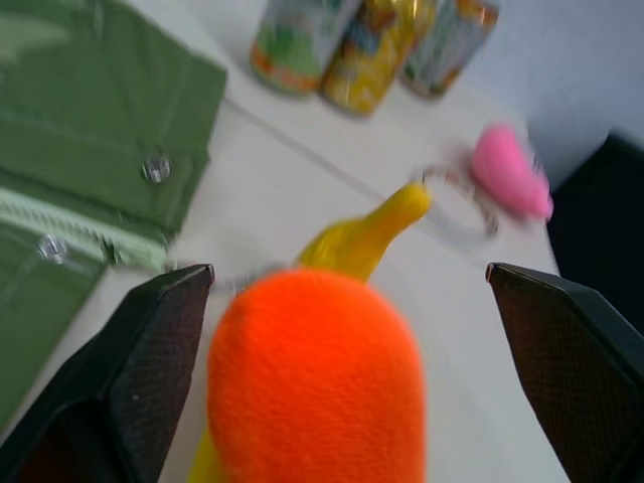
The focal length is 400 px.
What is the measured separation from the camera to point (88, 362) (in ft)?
0.196

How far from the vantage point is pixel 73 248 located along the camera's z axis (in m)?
0.175

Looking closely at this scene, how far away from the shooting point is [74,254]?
0.570 feet

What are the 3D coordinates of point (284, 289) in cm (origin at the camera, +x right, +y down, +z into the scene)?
(-0.9, 1.3, 11.0)

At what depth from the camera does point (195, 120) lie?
248 millimetres

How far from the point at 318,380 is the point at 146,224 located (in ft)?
0.436

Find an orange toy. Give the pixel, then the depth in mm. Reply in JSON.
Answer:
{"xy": [317, 382], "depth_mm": 93}

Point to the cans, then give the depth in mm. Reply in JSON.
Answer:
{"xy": [362, 45], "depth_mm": 308}

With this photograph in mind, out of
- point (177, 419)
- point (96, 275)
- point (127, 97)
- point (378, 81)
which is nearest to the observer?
point (177, 419)

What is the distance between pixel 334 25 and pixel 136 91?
14.5 cm

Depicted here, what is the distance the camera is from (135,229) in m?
0.186

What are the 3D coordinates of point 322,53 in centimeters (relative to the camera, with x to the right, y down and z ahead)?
(0.4, -14.1, 29.7)

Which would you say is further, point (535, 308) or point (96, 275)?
point (96, 275)

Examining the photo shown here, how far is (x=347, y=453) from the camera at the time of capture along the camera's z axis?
9.0 cm

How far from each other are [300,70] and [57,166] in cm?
18.8

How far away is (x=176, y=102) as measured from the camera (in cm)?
25.2

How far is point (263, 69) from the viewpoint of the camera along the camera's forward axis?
31.2 centimetres

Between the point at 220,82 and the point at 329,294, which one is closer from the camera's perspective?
the point at 329,294
